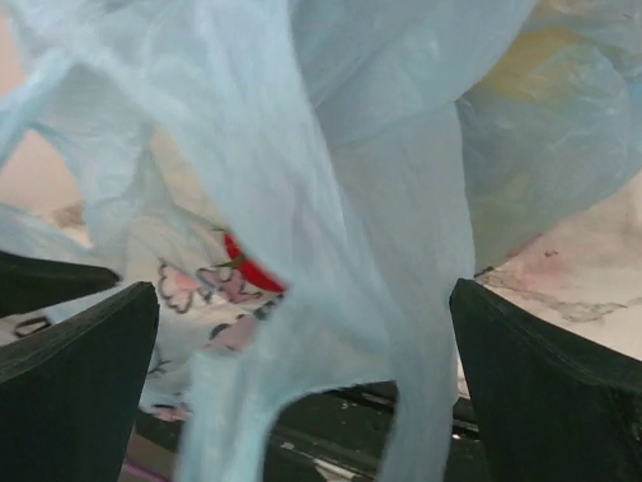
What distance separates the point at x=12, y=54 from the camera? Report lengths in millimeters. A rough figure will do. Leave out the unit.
538
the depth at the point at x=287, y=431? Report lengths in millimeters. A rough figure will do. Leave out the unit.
436
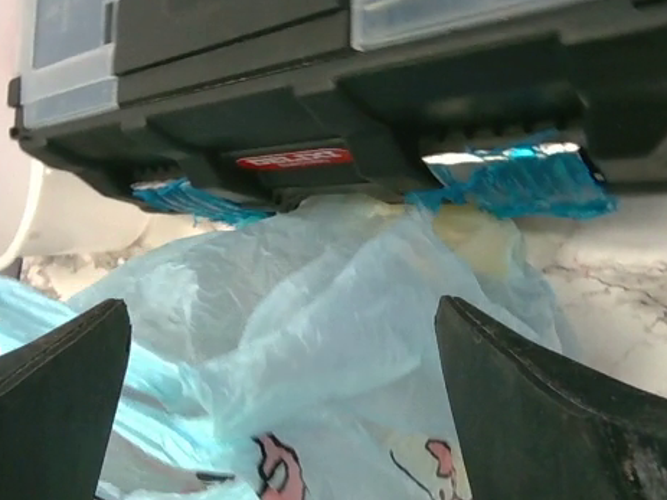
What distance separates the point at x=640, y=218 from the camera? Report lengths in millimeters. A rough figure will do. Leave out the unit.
334
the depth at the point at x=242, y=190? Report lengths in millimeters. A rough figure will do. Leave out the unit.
336
